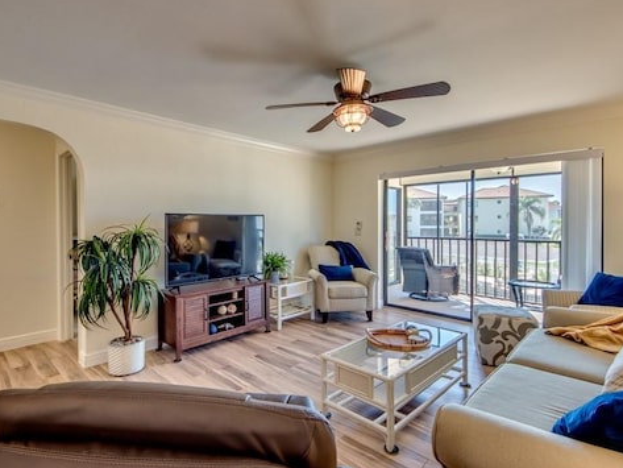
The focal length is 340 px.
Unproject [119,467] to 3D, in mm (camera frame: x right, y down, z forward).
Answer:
(-316, 379, 545)

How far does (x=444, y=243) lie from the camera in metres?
6.06

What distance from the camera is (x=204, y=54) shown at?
6.94ft

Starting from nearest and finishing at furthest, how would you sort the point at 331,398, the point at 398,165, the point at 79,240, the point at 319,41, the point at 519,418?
the point at 519,418
the point at 319,41
the point at 331,398
the point at 79,240
the point at 398,165

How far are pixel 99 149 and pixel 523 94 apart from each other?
3787 mm

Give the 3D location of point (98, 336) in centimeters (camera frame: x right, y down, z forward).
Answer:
(-195, 93, 299)

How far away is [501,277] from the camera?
18.5 feet

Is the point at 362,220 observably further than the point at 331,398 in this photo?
Yes

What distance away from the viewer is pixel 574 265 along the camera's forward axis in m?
3.83

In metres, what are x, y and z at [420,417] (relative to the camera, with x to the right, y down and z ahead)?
(0.70, 1.19, 2.32)

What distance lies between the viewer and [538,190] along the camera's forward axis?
4.82 metres

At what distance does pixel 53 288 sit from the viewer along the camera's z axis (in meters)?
3.51

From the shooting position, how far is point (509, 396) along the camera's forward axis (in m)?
1.74

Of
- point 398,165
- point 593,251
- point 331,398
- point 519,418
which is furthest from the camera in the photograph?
point 398,165

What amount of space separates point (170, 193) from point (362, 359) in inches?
99.2

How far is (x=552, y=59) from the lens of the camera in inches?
93.5

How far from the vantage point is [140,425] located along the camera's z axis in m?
0.62

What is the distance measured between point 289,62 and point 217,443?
2233 millimetres

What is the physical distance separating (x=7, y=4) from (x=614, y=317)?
4.04 m

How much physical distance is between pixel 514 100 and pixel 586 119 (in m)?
0.99

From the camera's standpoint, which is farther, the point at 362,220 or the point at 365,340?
the point at 362,220

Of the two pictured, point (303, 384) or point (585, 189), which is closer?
point (303, 384)

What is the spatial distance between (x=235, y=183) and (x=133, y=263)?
1610 millimetres
